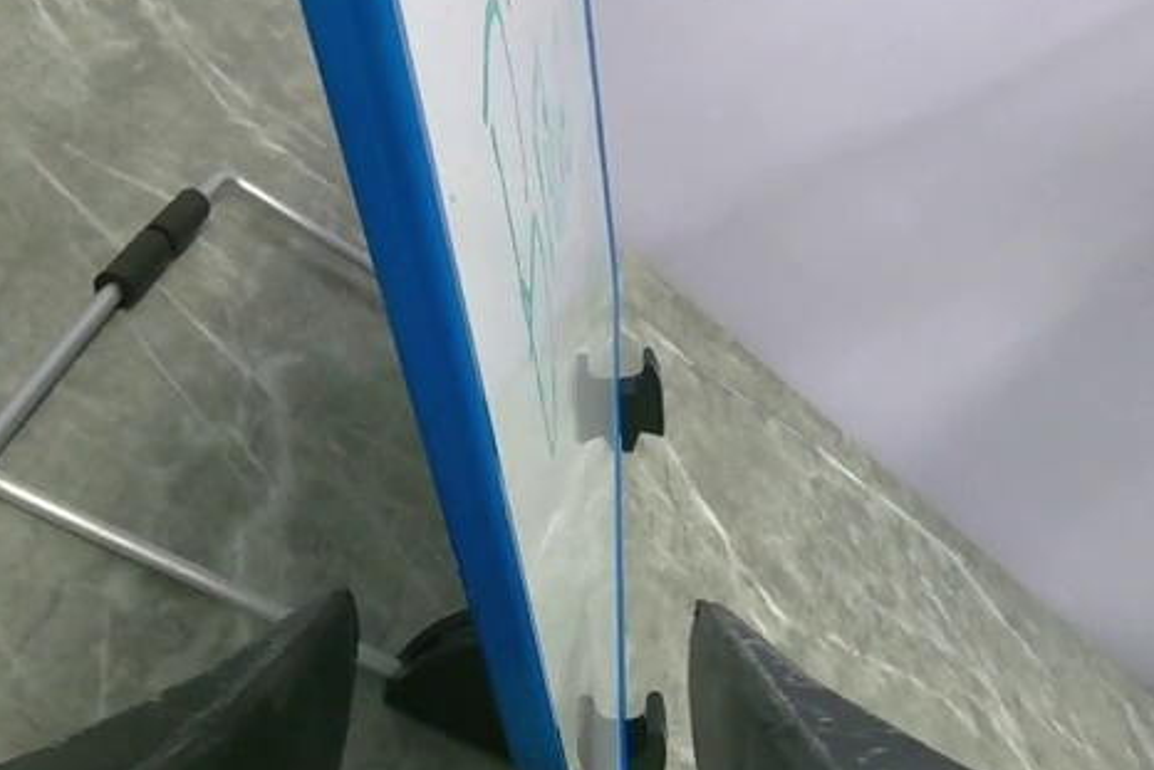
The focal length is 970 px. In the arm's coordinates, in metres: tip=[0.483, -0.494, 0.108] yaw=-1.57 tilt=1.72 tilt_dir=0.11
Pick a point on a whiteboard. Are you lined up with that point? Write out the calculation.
Whiteboard: pixel (446, 16)
Going straight down, the gripper lands at: (522, 621)
Error right in the image ≈ -0.052 m
Error up in the image ≈ -0.019 m (measured in the arm's xy plane; from this camera angle, the point appears above the landing spot)
Image right, in the arm's axes = (cos(yaw), sin(yaw)) = (cos(-1.57), sin(-1.57)) = (0.001, -1.000)
Image up, in the arm's axes = (-sin(yaw), cos(yaw)) = (1.000, 0.001)
Move = error right × image right + error up × image up = -0.052 × (0.001, -1.000) + (-0.019) × (1.000, 0.001) = (-0.019, 0.052) m
Goal = tip + move = (0.483, -0.494) + (-0.019, 0.052) = (0.464, -0.442) m
Length of the move = √((-0.019)² + 0.052²) = 0.055 m
Lined up (within 0.02 m)? 0.055 ≥ 0.02, so no
